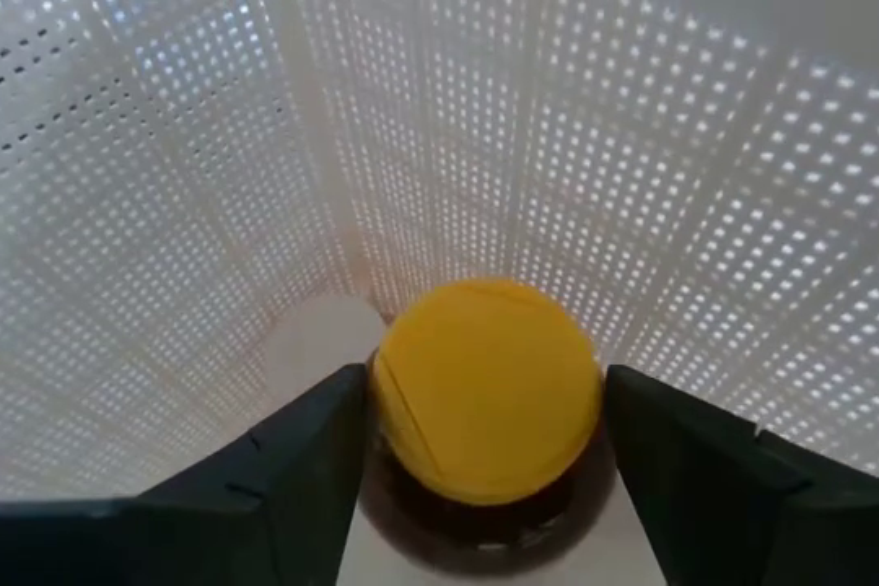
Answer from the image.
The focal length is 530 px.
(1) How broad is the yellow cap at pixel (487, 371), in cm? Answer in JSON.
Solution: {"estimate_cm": 4.2}
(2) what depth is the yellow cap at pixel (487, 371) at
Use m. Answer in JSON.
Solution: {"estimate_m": 0.100}
